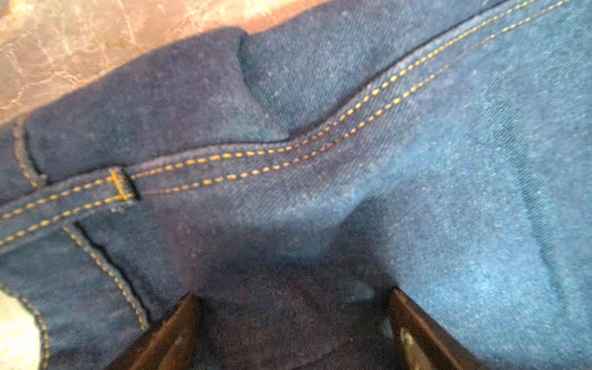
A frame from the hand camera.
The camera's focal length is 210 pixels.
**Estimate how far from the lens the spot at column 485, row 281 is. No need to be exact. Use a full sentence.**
From the lens, the spot at column 485, row 281 is about 10 cm away.

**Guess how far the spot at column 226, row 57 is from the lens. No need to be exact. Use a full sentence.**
The picture puts the spot at column 226, row 57 at a depth of 9 cm.

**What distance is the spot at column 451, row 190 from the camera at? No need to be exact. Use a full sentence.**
The spot at column 451, row 190 has a depth from the camera of 9 cm.

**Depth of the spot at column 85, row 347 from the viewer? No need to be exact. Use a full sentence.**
The spot at column 85, row 347 appears at a camera distance of 10 cm.

